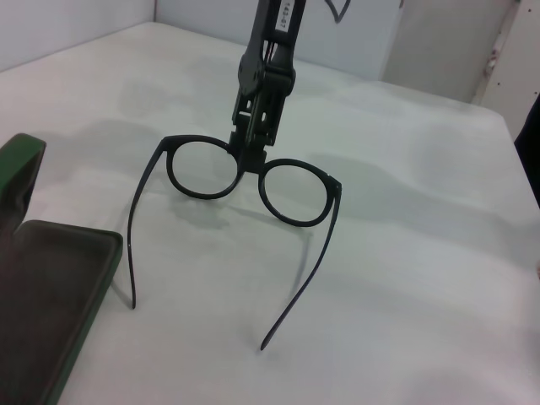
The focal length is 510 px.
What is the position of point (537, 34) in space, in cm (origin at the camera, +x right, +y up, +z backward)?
(86.4, 54.2, -164.4)

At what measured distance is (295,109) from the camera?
643 millimetres

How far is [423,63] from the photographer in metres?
1.784

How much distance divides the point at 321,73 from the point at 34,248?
573 mm

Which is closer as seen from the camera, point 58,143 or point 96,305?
point 96,305

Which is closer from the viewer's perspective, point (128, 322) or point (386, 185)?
point (128, 322)

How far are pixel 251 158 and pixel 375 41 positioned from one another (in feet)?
1.625

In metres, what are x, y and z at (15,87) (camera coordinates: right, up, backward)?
(-0.255, 0.121, -0.533)

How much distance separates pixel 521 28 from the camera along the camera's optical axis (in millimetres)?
1661

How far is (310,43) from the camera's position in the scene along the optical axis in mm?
815

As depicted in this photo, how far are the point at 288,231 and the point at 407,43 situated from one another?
1535 mm

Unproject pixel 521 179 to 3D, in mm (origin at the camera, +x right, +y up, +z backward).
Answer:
(288, 28, -582)

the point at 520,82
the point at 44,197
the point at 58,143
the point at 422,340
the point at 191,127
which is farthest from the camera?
the point at 520,82

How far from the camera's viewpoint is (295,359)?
0.972 ft

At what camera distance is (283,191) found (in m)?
0.460

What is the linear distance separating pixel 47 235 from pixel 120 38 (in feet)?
1.610

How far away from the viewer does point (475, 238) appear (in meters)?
0.452

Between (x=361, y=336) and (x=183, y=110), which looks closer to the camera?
(x=361, y=336)

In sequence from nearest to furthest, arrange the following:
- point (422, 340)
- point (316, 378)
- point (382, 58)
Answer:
point (316, 378), point (422, 340), point (382, 58)

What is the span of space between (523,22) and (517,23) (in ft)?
0.058

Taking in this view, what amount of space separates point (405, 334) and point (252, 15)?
24.74 inches

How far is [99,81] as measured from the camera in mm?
595

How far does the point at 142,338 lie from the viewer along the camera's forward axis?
0.288m
